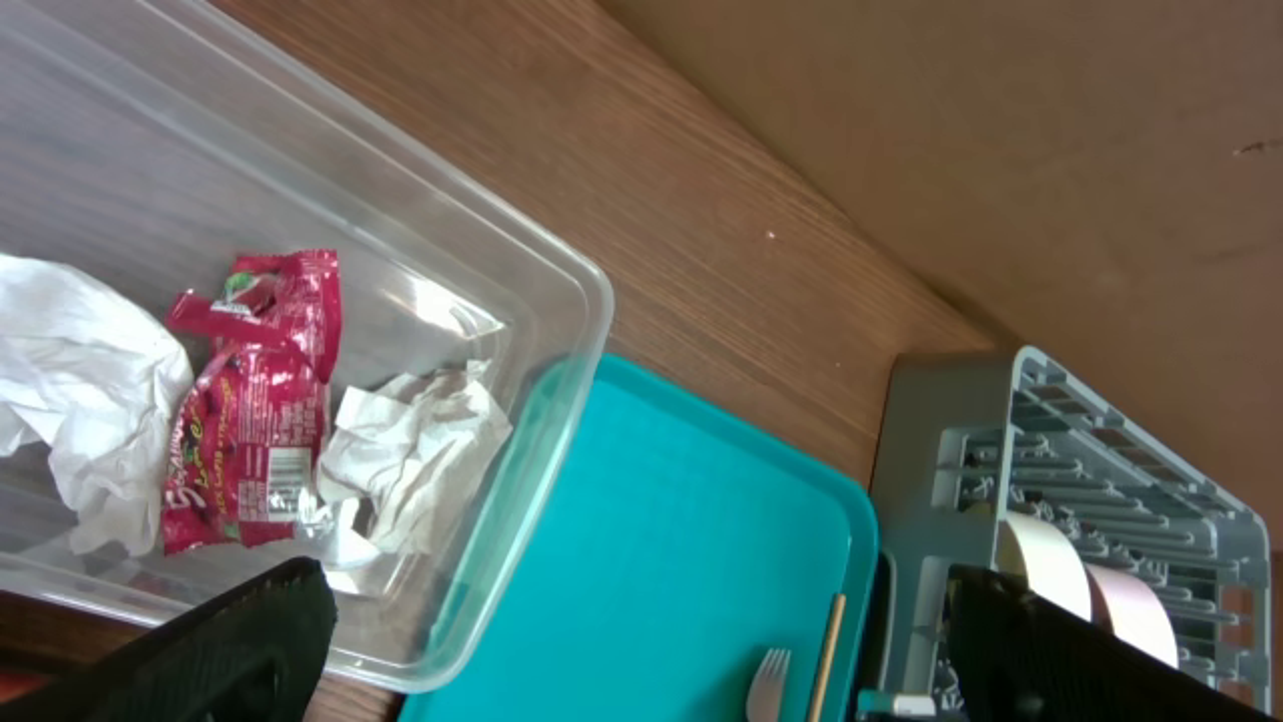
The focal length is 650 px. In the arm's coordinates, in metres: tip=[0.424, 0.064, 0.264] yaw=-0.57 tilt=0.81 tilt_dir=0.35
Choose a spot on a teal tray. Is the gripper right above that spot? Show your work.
Teal tray: pixel (706, 534)
Spot straight below the gripper: (356, 502)
Offset right in the picture ≈ 0.220 m
Offset up in the picture ≈ -0.026 m
Picture right, in the arm's axes = (cos(yaw), sin(yaw)) = (cos(-0.57), sin(-0.57)) = (0.842, -0.540)
Picture up, in the arm's axes = (-sin(yaw), cos(yaw)) = (0.540, 0.842)
Move = offset right × picture right + offset up × picture up = 0.220 × (0.842, -0.540) + (-0.026) × (0.540, 0.842) = (0.171, -0.141) m
New position = tip + move = (0.424, 0.064) + (0.171, -0.141) = (0.595, -0.077) m
Length of the move = √(0.171² + (-0.141)²) = 0.222 m
Lined up (within 0.02 m)? 0.222 ≥ 0.02, so no
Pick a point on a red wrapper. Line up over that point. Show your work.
Red wrapper: pixel (251, 430)
Spot straight below the gripper: (356, 502)
Offset right in the picture ≈ -0.045 m
Offset up in the picture ≈ 0.033 m
Picture right, in the arm's axes = (cos(yaw), sin(yaw)) = (cos(-0.57), sin(-0.57)) = (0.842, -0.540)
Picture up, in the arm's axes = (-sin(yaw), cos(yaw)) = (0.540, 0.842)
Move = offset right × picture right + offset up × picture up = -0.045 × (0.842, -0.540) + 0.033 × (0.540, 0.842) = (-0.020, 0.052) m
New position = tip + move = (0.424, 0.064) + (-0.020, 0.052) = (0.404, 0.116) m
Length of the move = √((-0.020)² + 0.052²) = 0.056 m
Lined up to begin with (within 0.02 m)? 0.056 ≥ 0.02, so no
